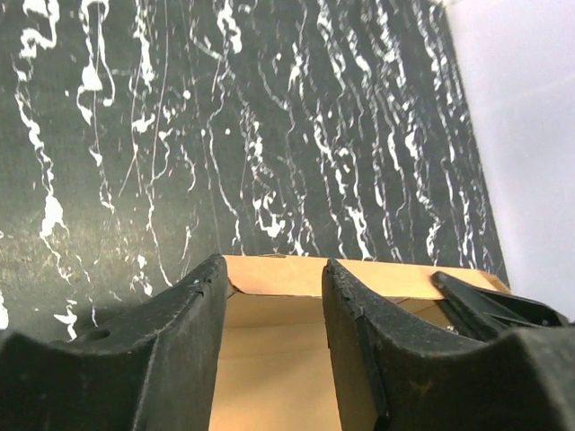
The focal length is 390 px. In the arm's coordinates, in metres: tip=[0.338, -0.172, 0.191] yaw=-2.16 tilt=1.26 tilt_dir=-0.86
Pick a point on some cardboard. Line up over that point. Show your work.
Cardboard: at (273, 390)
Going straight down, the gripper lands at: (119, 295)
Gap right in the picture ≈ 0.137 m
Gap up in the picture ≈ -0.073 m
Picture right, in the arm's axes = (cos(yaw), sin(yaw)) = (cos(-2.16), sin(-2.16)) = (-0.556, -0.831)
Picture up, in the arm's axes = (-sin(yaw), cos(yaw)) = (0.831, -0.556)
Move = gap right · picture right + gap up · picture up = 0.137 · (-0.556, -0.831) + (-0.073) · (0.831, -0.556) = (-0.137, -0.073) m
New position = tip + move = (0.338, -0.172) + (-0.137, -0.073) = (0.201, -0.245) m
Distance to move = √((-0.137)² + (-0.073)²) = 0.155 m
Lined up already (within 0.02 m)? 0.155 ≥ 0.02, so no
